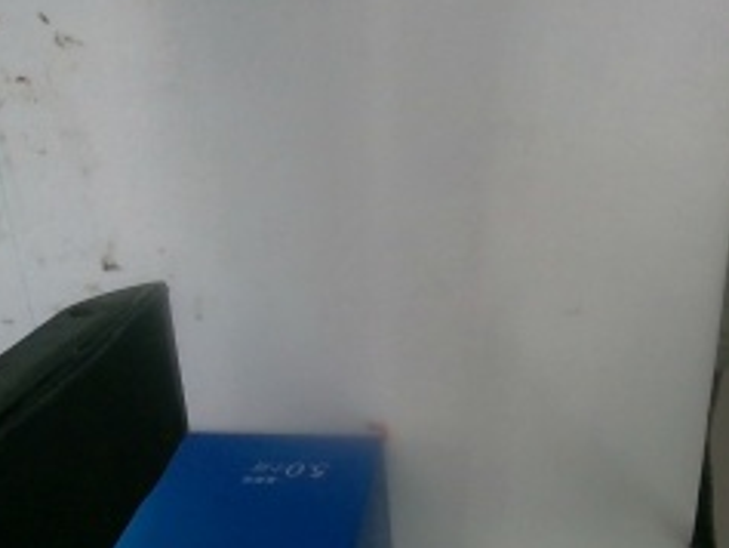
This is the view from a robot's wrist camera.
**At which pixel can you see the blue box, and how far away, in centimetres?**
[250, 546], 24 centimeters

